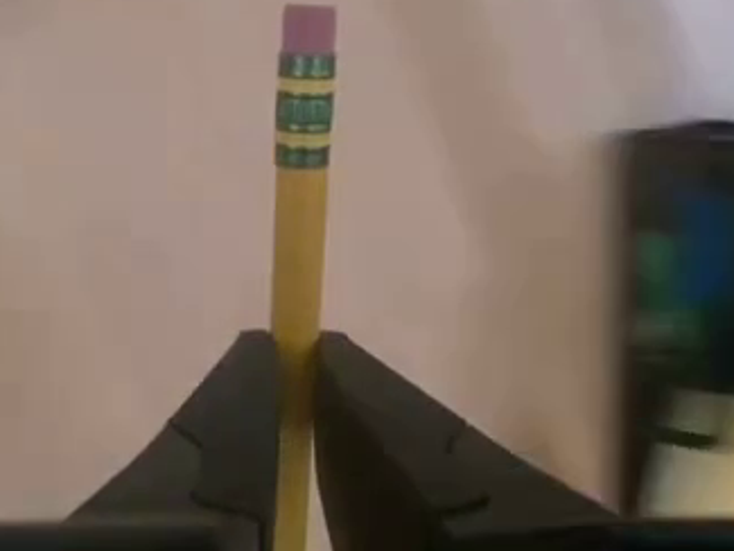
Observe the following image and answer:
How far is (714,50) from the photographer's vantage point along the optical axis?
33.6 cm

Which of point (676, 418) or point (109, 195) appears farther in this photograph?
point (676, 418)

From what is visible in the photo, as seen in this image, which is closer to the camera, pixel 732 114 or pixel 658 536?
pixel 658 536

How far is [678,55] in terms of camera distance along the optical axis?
326 millimetres

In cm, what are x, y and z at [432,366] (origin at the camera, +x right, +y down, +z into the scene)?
(2.2, 3.2, 27.0)

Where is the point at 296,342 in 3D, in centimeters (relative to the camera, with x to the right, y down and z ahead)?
(-0.9, 0.8, 9.3)

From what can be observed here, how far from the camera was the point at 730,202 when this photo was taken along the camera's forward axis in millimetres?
312

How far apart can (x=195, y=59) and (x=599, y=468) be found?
0.221 meters

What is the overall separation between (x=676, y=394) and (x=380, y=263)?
141 mm

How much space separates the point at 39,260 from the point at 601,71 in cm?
22.6

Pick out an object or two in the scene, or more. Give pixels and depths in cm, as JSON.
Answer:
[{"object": "yellow pencil", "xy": [303, 179], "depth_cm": 8.6}]

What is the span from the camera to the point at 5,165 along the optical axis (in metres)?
0.195

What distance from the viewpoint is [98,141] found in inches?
8.17

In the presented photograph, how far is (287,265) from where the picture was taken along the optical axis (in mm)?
91

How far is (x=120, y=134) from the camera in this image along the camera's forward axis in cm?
21.1

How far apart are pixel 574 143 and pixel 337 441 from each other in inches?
9.48

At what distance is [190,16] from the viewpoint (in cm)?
22.0

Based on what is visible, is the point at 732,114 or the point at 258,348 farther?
the point at 732,114
